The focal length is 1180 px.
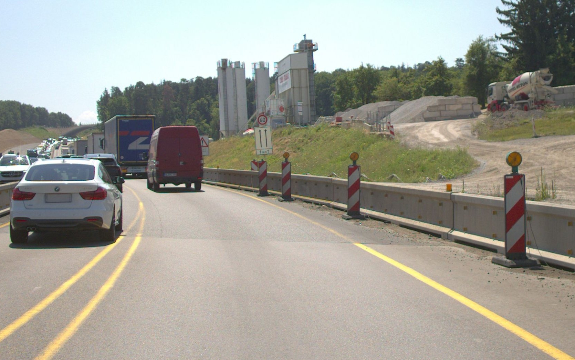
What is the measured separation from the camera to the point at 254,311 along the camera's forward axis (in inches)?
452

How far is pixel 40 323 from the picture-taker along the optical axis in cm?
1091

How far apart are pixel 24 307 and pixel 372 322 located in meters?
3.73

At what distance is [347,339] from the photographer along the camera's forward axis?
983cm

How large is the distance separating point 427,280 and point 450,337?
4.27 m

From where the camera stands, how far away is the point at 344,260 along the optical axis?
16.9 m

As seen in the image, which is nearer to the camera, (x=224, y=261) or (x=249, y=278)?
(x=249, y=278)

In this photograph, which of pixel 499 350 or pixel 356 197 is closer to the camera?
pixel 499 350

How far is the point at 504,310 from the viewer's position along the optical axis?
37.3ft

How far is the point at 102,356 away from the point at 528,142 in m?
63.7

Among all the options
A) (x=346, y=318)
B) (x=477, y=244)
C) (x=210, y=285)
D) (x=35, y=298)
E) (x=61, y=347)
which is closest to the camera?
(x=61, y=347)

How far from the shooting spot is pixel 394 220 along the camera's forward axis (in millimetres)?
25543

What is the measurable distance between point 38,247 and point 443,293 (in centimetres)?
949

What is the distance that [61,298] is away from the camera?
12.9 m

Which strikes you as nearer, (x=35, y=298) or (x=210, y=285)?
(x=35, y=298)

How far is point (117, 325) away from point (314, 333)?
1924 millimetres

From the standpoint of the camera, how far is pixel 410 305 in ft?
38.9

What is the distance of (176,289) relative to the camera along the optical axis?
13.6 m

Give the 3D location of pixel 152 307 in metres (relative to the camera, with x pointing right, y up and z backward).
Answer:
(-1.38, -1.29, -12.07)

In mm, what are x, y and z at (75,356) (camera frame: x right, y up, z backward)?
(-1643, -1356, -9196)

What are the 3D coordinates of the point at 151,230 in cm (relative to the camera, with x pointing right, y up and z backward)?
(-278, -103, -2413)

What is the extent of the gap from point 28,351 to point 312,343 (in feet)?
7.44

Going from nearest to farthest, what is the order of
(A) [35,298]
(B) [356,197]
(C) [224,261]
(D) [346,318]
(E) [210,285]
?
1. (D) [346,318]
2. (A) [35,298]
3. (E) [210,285]
4. (C) [224,261]
5. (B) [356,197]
